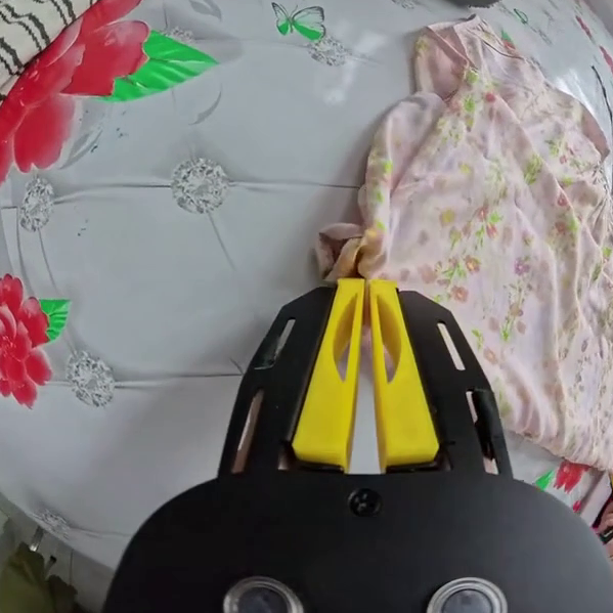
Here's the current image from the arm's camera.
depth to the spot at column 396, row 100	0.17 meters
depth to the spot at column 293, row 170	0.16 meters
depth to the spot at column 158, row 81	0.13 meters
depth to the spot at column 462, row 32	0.17 meters
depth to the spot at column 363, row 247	0.16 meters
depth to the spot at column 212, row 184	0.15 meters
